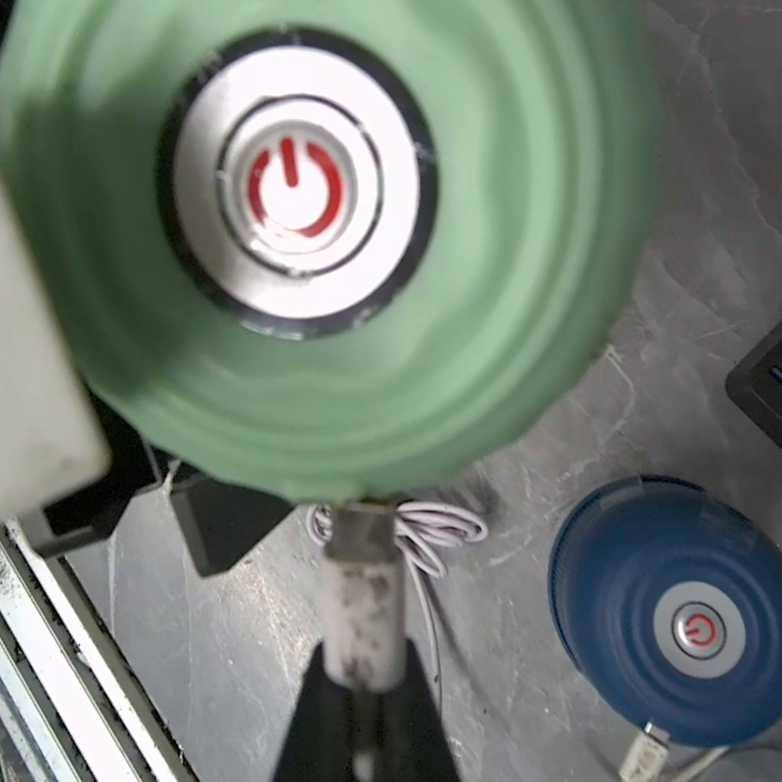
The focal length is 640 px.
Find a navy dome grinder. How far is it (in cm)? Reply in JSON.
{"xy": [680, 618], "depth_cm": 22.5}
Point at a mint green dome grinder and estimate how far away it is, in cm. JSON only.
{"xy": [326, 103], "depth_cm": 6.7}
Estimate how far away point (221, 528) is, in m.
0.129
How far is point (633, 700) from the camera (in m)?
0.225
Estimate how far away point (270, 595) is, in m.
0.366
